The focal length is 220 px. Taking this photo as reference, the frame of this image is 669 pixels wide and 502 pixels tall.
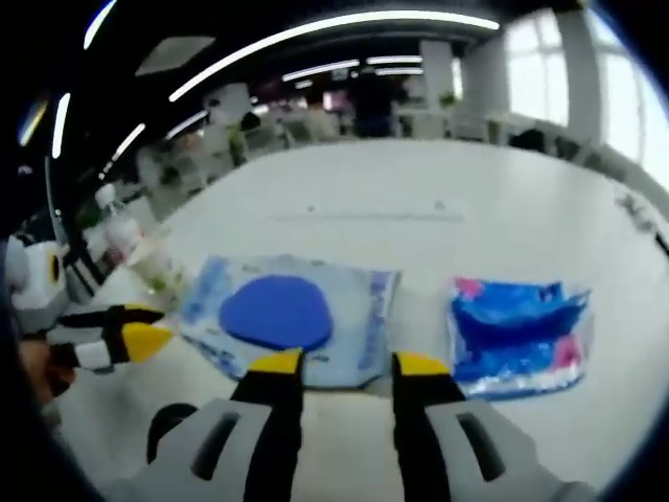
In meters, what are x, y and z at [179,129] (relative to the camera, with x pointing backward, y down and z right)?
(-3.094, -2.599, -3.391)

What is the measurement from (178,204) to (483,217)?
3590 mm

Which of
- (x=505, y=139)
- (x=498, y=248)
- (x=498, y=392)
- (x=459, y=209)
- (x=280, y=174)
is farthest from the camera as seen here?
(x=505, y=139)

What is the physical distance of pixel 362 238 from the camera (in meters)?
0.264

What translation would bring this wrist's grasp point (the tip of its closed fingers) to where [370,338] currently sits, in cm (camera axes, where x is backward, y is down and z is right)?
(-1.7, 0.2, 0.7)

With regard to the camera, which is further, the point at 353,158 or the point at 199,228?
the point at 353,158

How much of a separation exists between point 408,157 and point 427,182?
188 millimetres

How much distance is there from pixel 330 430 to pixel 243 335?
0.340 ft

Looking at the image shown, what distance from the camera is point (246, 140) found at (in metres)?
2.332

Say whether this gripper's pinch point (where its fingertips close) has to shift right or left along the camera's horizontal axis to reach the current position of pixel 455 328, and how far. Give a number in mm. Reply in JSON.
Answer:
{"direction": "right", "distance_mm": 58}

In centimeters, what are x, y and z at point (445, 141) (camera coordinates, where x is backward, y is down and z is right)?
(-66.7, -40.8, 36.8)

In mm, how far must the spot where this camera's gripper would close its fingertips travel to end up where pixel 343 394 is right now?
40

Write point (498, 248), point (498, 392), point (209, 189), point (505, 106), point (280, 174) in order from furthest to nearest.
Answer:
point (505, 106)
point (209, 189)
point (280, 174)
point (498, 248)
point (498, 392)

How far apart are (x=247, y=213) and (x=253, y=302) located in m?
0.255

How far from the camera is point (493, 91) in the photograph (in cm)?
268.6

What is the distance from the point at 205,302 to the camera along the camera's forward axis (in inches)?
7.72

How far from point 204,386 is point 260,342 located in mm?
69

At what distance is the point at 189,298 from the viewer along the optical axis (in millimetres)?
191

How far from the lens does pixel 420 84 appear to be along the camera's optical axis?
3624 mm

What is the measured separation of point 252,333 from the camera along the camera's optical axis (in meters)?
0.164

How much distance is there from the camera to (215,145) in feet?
8.086

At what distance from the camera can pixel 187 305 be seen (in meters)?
0.187

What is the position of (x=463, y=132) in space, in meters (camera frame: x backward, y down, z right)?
(-2.237, -1.574, 1.538)

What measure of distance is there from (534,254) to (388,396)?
9.02 inches

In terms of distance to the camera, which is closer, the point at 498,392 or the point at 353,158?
the point at 498,392

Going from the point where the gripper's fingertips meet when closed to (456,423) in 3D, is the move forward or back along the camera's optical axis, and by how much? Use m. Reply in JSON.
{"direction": "back", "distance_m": 0.078}

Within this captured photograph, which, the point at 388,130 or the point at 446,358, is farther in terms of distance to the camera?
the point at 388,130
